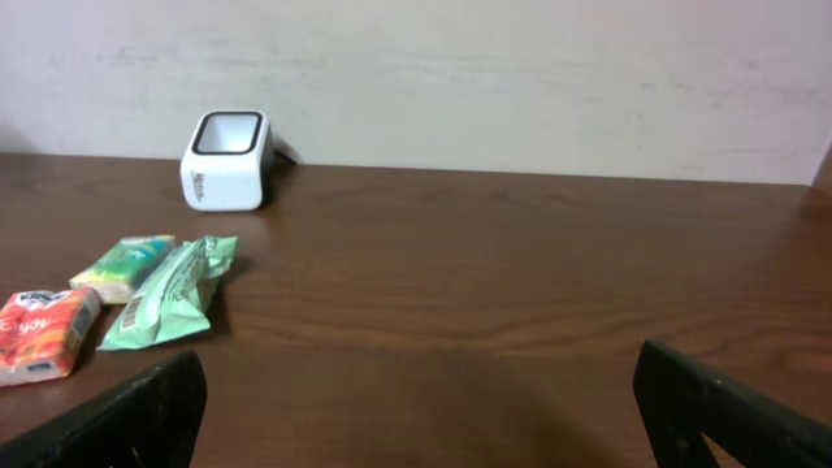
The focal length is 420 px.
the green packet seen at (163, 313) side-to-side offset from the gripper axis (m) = left: 0.178
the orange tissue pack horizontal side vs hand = left
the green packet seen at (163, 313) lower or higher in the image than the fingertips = higher
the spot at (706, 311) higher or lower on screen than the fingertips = higher
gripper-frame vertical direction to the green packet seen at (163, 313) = down
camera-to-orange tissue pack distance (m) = 0.296
